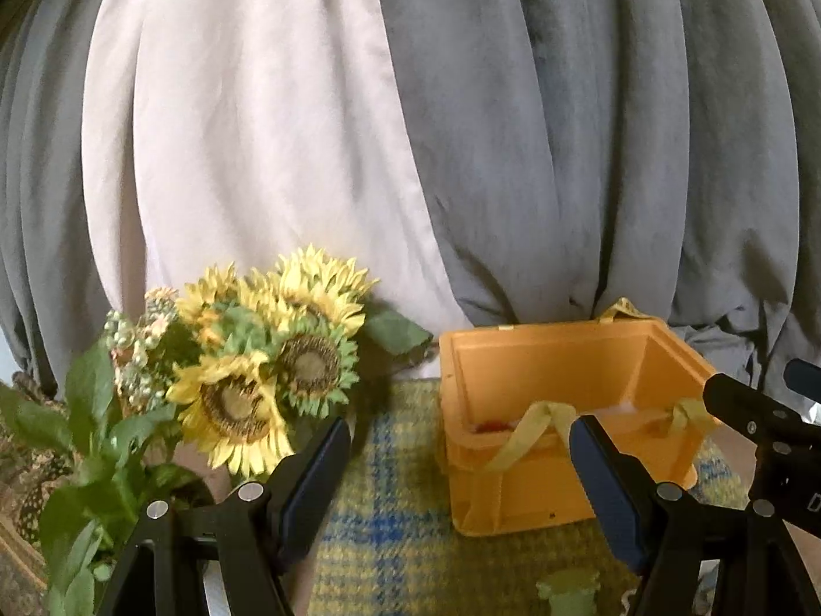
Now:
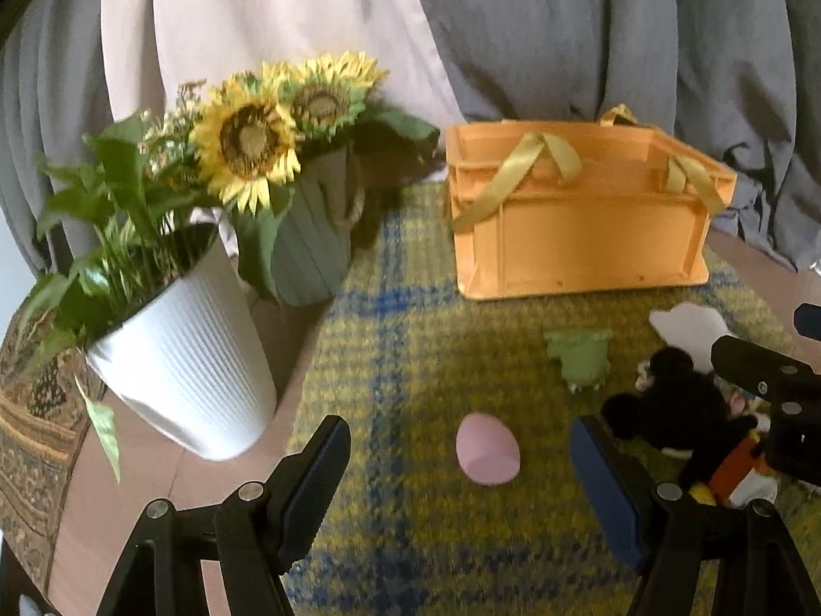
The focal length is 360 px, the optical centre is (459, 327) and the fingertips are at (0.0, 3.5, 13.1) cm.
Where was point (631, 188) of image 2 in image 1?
[630, 433]
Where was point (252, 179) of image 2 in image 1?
[241, 443]
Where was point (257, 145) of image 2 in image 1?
[242, 410]
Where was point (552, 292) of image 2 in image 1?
[545, 525]
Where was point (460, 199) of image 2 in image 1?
[458, 446]
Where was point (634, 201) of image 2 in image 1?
[633, 445]
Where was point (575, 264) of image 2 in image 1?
[568, 498]
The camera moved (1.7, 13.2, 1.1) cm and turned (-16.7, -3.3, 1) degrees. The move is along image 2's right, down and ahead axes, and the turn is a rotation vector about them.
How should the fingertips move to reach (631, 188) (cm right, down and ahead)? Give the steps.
Same point in image 1: (630, 433)
Lens distortion: too large to triangulate
Depth by eye ≈ 26.9 cm
Right of the camera ≈ 14.9 cm
Down from the camera ≈ -12.0 cm
From the fingertips = (right, down, depth) - fingertips = (14.9, -12.0, 26.9) - (0.0, 3.5, 13.1) = (14.9, -15.5, 13.8) cm
Between the fingers? no
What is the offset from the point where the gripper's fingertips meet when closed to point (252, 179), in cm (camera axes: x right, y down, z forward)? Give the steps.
Same point in image 1: (241, 443)
Lens distortion: too large to triangulate
Depth by eye ≈ 22.1 cm
Right of the camera ≈ -15.5 cm
Down from the camera ≈ -11.1 cm
From the fingertips = (right, down, depth) - fingertips = (-15.5, -11.1, 22.1) - (0.0, 3.5, 13.1) = (-15.5, -14.6, 9.0) cm
Between the fingers? no
